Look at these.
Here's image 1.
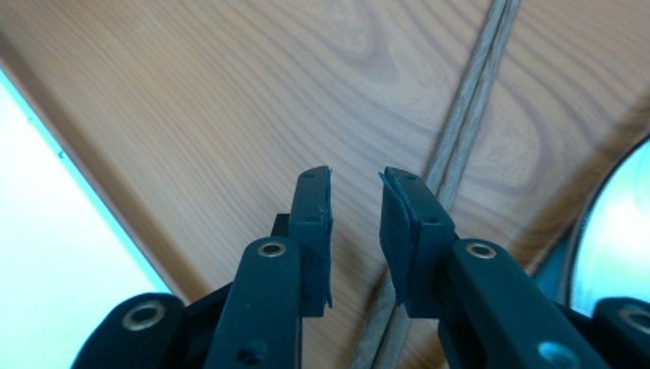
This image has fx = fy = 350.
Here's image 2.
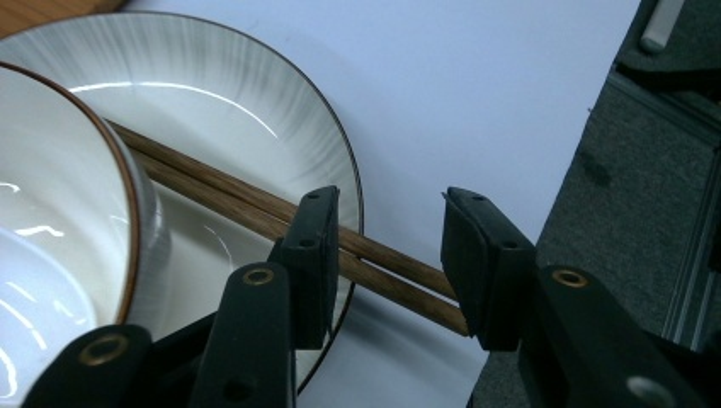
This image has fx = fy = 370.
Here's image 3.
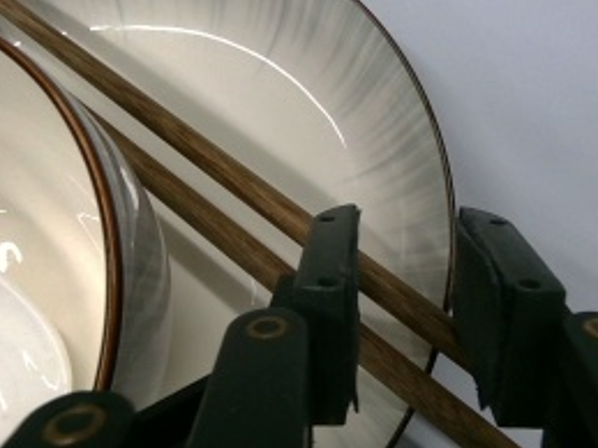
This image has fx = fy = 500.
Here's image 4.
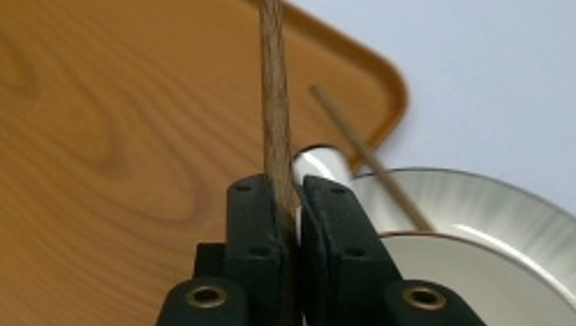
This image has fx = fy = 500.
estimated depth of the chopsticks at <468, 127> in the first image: 0.14 m
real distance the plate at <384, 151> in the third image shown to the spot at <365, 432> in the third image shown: 0.07 m
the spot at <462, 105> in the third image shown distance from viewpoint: 0.15 m
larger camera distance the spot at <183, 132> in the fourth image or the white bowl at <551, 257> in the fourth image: the spot at <183, 132> in the fourth image
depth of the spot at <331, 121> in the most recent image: 0.28 m
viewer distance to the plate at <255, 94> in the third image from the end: 0.16 m
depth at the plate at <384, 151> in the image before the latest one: 0.13 m
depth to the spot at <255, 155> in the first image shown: 0.14 m
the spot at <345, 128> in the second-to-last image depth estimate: 0.14 m
